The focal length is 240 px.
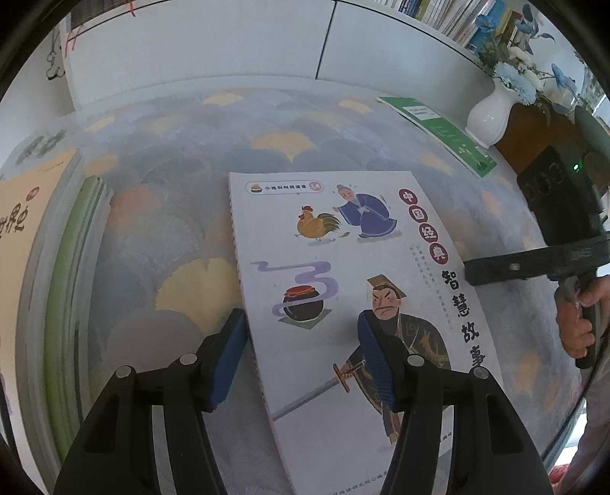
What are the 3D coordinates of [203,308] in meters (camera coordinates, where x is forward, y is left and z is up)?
(0.114, 0.053, -0.028)

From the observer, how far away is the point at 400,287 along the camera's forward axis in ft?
0.446

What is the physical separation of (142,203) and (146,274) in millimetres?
59

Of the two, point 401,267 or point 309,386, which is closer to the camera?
point 309,386

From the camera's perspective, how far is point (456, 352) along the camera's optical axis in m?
0.118

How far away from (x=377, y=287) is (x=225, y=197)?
116mm

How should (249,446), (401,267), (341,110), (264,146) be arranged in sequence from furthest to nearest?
(341,110) → (264,146) → (401,267) → (249,446)

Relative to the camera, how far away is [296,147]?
0.196 m

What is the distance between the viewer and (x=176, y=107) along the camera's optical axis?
0.222m

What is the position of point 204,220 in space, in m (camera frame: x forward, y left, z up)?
(0.141, 0.063, 0.022)

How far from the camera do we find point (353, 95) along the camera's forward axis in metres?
0.312

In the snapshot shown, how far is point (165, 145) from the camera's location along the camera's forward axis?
0.577 ft

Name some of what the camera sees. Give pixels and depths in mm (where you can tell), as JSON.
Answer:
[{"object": "patterned table", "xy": [183, 213], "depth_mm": 141}, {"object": "green book", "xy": [439, 133], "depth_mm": 297}, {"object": "white vase", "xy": [488, 114]}, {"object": "white book", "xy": [343, 289], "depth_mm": 130}]

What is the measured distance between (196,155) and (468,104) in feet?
2.022

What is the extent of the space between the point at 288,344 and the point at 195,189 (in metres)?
0.124

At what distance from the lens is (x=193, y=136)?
7.36 inches

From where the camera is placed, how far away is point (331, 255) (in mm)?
140

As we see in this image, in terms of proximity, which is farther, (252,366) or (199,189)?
(199,189)
